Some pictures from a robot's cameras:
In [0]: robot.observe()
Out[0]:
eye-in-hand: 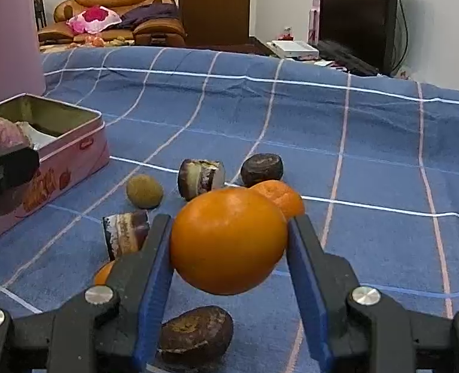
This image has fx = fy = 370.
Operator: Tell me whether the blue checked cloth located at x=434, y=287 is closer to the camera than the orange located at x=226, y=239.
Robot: no
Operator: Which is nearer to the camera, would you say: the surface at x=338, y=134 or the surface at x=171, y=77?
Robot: surface at x=338, y=134
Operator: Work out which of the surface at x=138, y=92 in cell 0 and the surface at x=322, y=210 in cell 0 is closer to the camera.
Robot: surface at x=322, y=210 in cell 0
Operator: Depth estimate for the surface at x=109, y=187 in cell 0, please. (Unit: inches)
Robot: 12.2
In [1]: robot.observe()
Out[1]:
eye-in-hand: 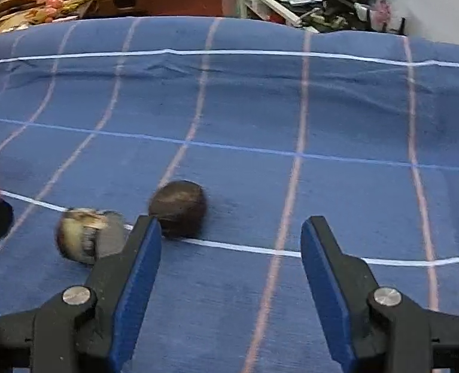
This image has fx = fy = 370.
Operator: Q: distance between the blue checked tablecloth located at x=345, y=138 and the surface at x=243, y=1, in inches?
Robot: 89.7
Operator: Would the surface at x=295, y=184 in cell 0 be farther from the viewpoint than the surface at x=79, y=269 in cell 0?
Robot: yes
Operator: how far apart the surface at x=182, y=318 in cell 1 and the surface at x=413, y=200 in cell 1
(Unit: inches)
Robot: 6.4
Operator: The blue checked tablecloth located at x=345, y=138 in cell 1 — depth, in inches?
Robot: 10.8
